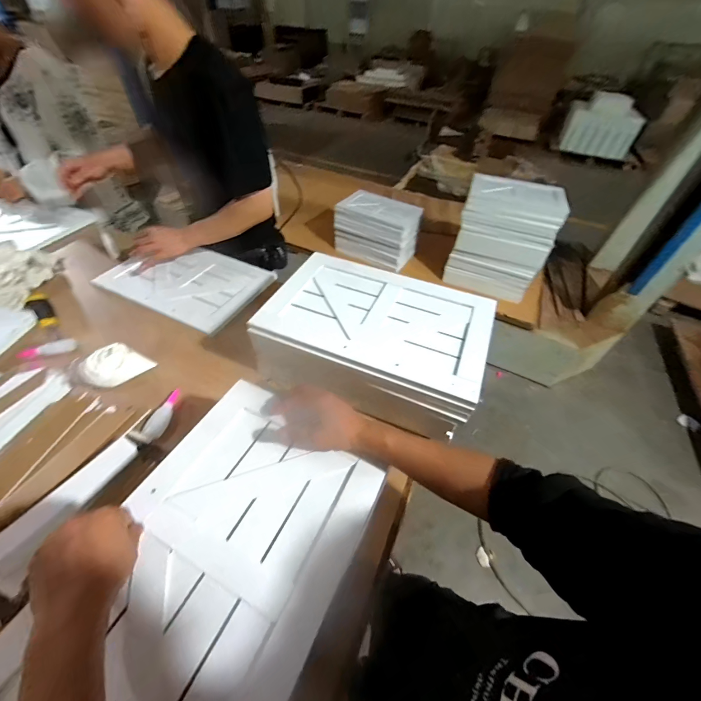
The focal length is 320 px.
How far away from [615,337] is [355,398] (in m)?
1.923

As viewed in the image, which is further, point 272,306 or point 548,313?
point 548,313

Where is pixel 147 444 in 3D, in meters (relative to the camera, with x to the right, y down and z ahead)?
(-0.361, 0.168, 0.564)

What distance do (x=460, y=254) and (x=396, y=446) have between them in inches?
58.89

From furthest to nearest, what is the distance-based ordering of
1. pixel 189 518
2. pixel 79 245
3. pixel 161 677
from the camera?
pixel 79 245
pixel 189 518
pixel 161 677

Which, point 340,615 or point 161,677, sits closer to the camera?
point 161,677

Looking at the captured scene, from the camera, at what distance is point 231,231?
96.1cm

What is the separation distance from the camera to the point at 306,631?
1.019 ft

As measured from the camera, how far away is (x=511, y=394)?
1.672 meters

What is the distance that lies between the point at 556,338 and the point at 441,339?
4.517 ft

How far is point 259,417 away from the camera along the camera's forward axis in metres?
0.475

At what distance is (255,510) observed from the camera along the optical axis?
38.9 centimetres

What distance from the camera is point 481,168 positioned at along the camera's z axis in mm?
2424

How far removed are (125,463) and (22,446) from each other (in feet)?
0.511

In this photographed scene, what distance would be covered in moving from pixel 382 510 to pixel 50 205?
144.8 cm

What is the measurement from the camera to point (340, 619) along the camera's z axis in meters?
0.429

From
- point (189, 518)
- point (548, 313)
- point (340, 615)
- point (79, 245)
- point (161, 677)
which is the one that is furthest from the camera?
point (548, 313)

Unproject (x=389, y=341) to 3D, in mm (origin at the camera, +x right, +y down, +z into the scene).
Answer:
(71, -17, 574)

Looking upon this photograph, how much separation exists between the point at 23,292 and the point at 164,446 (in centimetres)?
65.3

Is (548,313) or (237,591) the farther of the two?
(548,313)

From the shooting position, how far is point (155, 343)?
0.753m

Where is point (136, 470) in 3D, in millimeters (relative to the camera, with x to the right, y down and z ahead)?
(-358, 200, 528)

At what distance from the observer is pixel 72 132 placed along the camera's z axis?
102.4 cm
